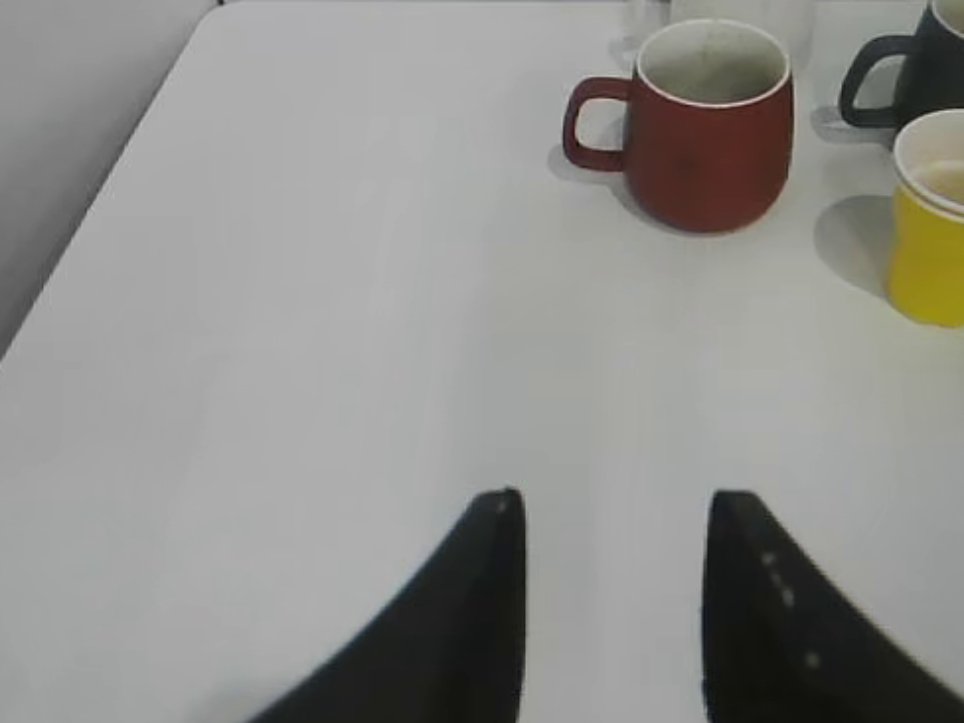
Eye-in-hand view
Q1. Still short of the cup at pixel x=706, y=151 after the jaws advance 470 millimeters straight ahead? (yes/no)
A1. no

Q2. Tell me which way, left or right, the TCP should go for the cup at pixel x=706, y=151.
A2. The cup at pixel x=706, y=151? right.

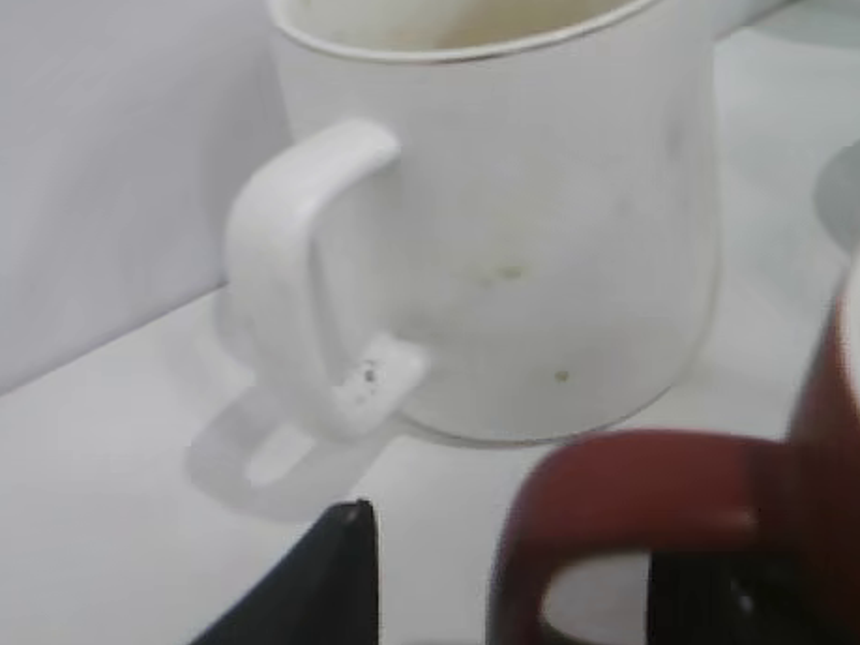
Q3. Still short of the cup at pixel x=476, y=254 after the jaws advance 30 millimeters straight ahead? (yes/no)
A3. yes

